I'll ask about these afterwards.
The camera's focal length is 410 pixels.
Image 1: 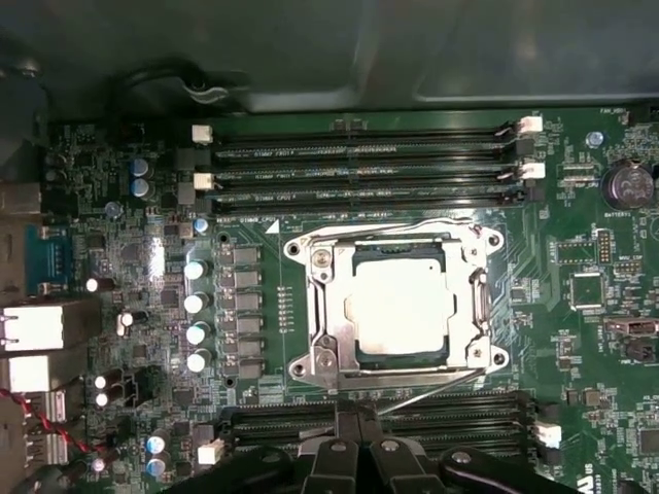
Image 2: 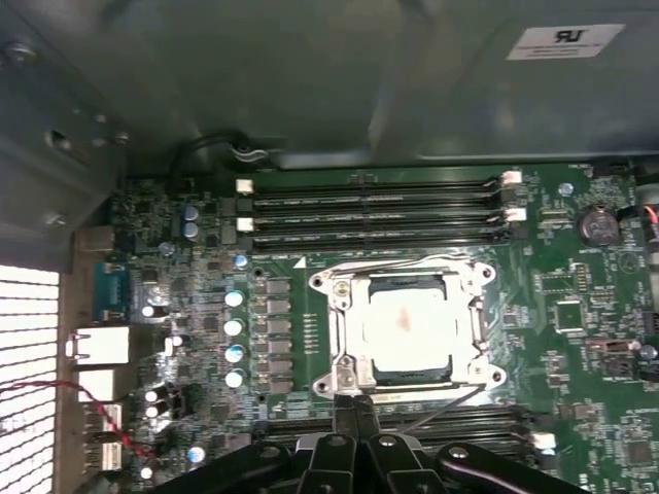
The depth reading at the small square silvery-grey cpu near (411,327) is 214 mm.
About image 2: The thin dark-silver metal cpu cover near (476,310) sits 218 mm from the camera.
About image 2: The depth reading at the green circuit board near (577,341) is 224 mm.
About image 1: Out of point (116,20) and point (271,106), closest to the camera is point (116,20).
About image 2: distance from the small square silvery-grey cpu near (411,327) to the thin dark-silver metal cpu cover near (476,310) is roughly 37 mm
